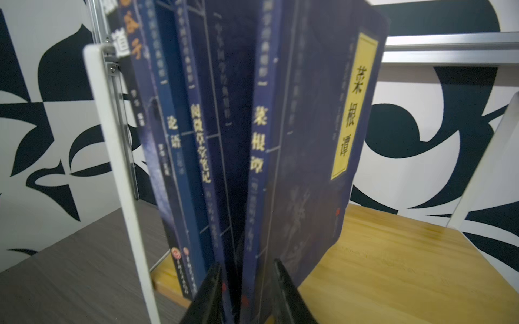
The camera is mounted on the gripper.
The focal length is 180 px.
**Question:** Would the white frame post near (117,168) mostly fit inside a crop of the image's right half?
**Answer:** no

**Question:** Relative to the gripper in the camera image, which side does the yellow title label near (353,111) occupy, left or right?
**Answer:** right

**Question:** If this photo were flipped horizontally, would the yellow title label near (353,111) appear on the right or left side of the gripper?
**Answer:** left

